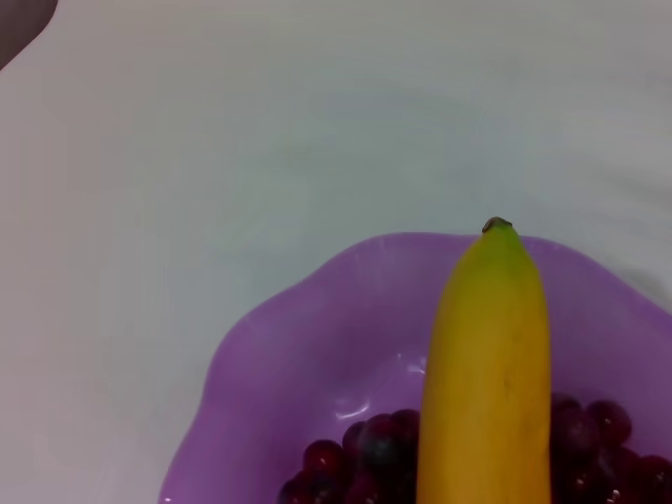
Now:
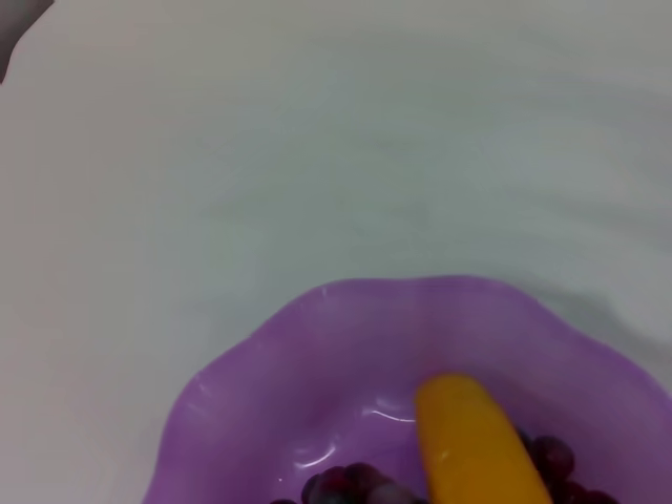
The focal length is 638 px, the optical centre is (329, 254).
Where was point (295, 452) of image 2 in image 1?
[335, 403]
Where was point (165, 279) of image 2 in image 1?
[208, 226]
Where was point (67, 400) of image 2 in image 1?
[103, 337]
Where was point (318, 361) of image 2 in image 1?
[366, 314]
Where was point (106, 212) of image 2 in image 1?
[151, 156]
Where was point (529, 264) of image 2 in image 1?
[586, 236]
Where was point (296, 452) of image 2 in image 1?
[336, 403]
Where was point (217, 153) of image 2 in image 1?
[267, 105]
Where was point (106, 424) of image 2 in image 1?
[142, 363]
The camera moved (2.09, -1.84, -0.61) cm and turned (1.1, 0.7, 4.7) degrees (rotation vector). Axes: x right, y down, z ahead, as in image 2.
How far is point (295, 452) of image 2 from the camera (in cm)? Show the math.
Same point in image 1: (335, 403)
Lens distortion: small
Without the rotation = (335, 403) rotated by (-1.1, -0.7, -4.7) degrees = (340, 415)
Shift in x = 340 - 295 = 45 px
Pixels from centre = 340 - 329 = 11 px
Depth = (focal length × move right - pixels from centre × move ahead) / shift = (638 × 2.09 - 11 × (-0.61)) / 45 = (1333.42 - (-6.71)) / 45 = 1340.13 / 45 = 29.8 cm
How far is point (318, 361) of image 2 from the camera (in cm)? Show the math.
Same point in image 1: (366, 314)
Lens distortion: small
Without the rotation = (366, 314) rotated by (-1.1, -0.7, -4.7) degrees = (364, 323)
Shift in x = 364 - 318 = 46 px
Pixels from centre = 364 - 329 = 35 px
Depth = (focal length × move right - pixels from centre × move ahead) / shift = (638 × 2.09 - 35 × (-0.61)) / 46 = (1333.42 - (-21.35)) / 46 = 1354.77 / 46 = 29.5 cm
